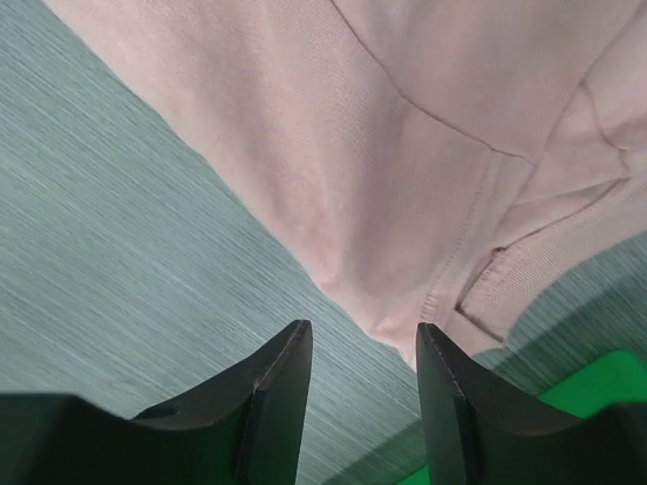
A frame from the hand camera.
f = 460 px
Question: gripper to the pink cloth seen at (442, 150): go left or go right? Reply in plain English.
Answer: From the hand's current position, the pink cloth seen at (442, 150) is to the right.

Question: The pink cloth seen at (442, 150): how far in front of the fingers, along the direction the hand points (centimeters)? Reply in plain English.
Answer: The forward distance from the fingertips along the gripper's axis to the pink cloth seen at (442, 150) is 5.5 cm.

